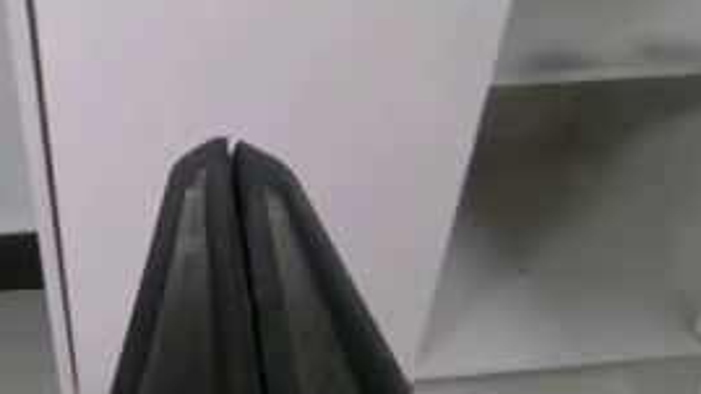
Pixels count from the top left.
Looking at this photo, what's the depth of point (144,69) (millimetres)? approximately 430 mm
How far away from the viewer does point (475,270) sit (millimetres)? approximately 727 mm
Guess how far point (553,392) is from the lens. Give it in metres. approximately 0.779 m
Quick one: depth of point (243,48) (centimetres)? approximately 43.9 cm
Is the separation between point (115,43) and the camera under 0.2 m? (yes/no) no
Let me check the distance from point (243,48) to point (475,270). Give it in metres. approximately 0.352 m
